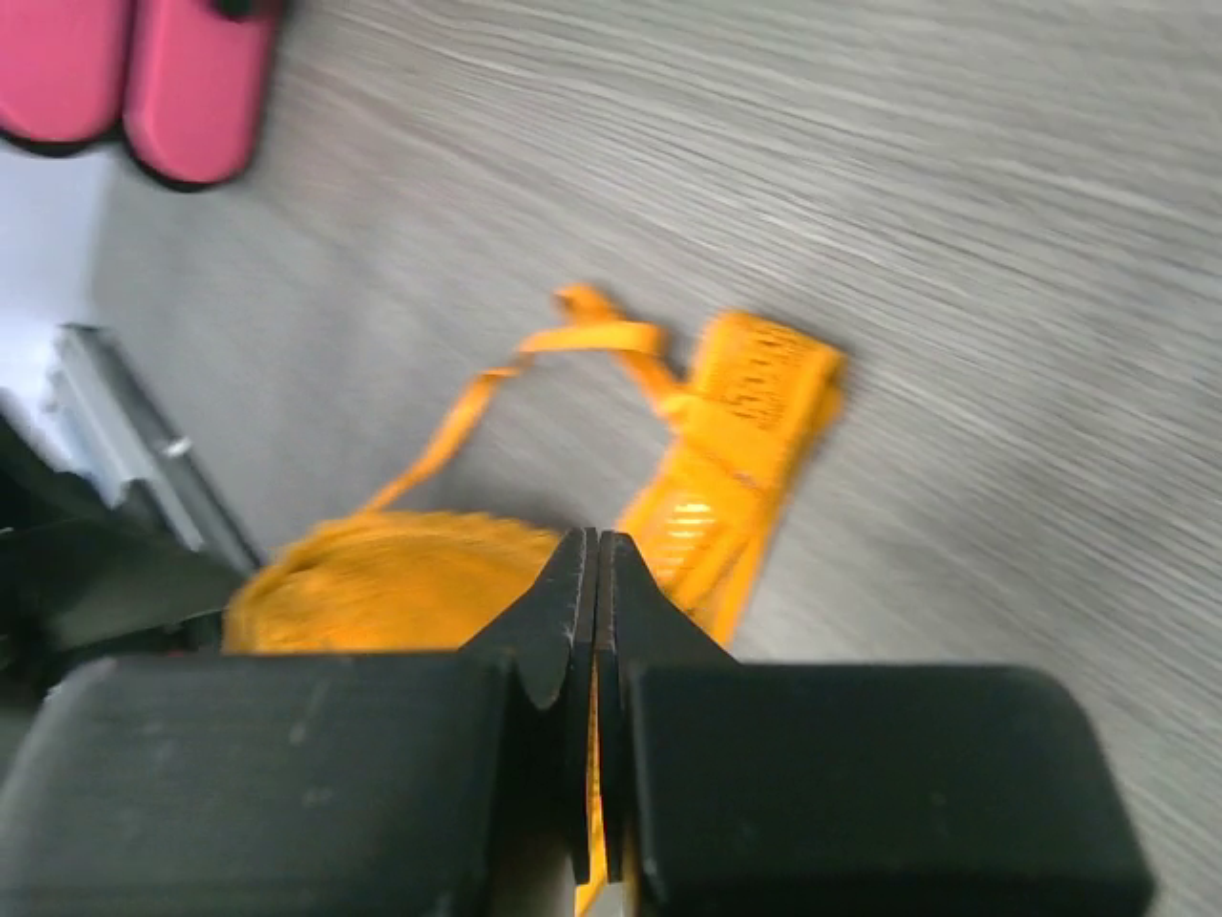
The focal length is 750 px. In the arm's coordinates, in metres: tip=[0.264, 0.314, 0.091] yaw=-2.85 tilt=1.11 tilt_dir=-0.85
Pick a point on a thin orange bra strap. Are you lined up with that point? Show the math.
Thin orange bra strap: at (737, 432)
Going straight down, the gripper lands at: (765, 541)
Gap right in the image: about -0.004 m
Gap up in the image: about 0.029 m
Image right, in the arm's axes = (cos(yaw), sin(yaw)) = (cos(-2.85), sin(-2.85)) = (-0.958, -0.287)
Image up, in the arm's axes = (-sin(yaw), cos(yaw)) = (0.287, -0.958)
Move = gap right * image right + gap up * image up = -0.004 * (-0.958, -0.287) + 0.029 * (0.287, -0.958) = (0.012, -0.027) m
Goal = tip + move = (0.264, 0.314) + (0.012, -0.027) = (0.276, 0.287) m
Length of the move = sqrt(0.012^2 + (-0.027)^2) = 0.030 m
Lined up (within 0.02 m)? 0.030 >= 0.02, so no
